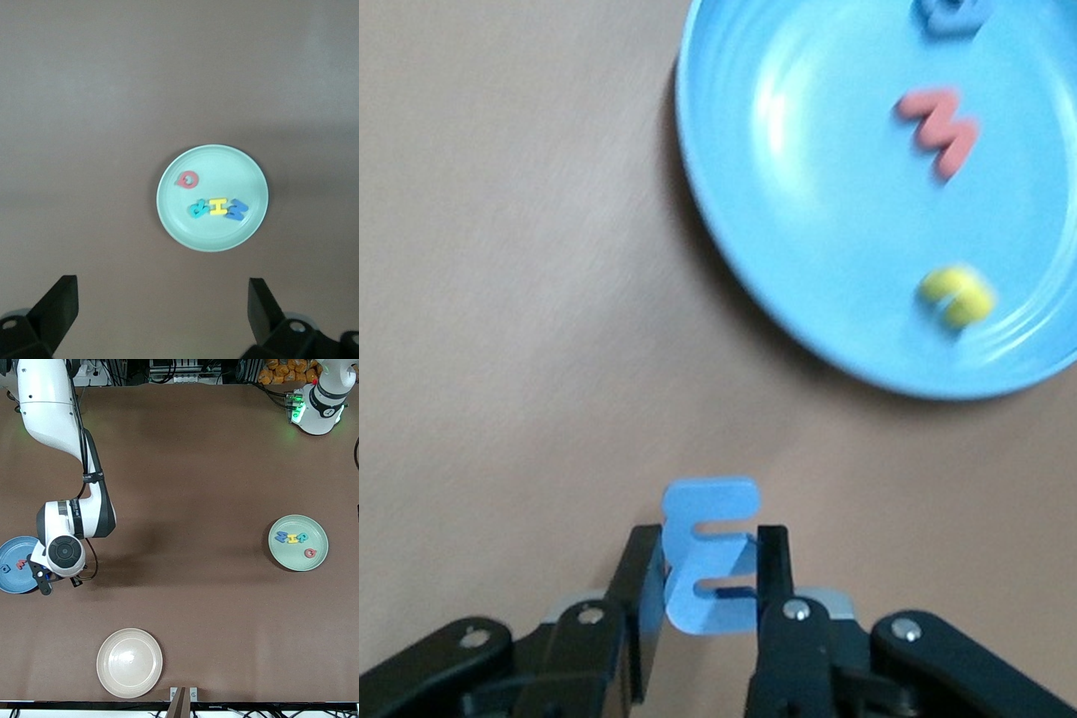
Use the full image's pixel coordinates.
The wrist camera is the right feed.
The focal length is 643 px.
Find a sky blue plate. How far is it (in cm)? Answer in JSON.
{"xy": [798, 123], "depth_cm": 23.9}
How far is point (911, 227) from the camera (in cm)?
24.7
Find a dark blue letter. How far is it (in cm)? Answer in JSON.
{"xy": [949, 2], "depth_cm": 26.0}
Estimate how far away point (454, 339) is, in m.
0.199
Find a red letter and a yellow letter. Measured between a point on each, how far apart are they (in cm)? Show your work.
Red letter: at (942, 129), depth ≈ 24.8 cm
Yellow letter: at (958, 292), depth ≈ 22.6 cm
Offset across the image ≈ 6.4 cm
Depth offset = 24.8 - 22.6 = 2.2 cm
Total distance = sqrt(offset across the image^2 + depth offset^2) = sqrt(6.4^2 + 2.2^2) = 6.8 cm
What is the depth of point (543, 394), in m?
0.205
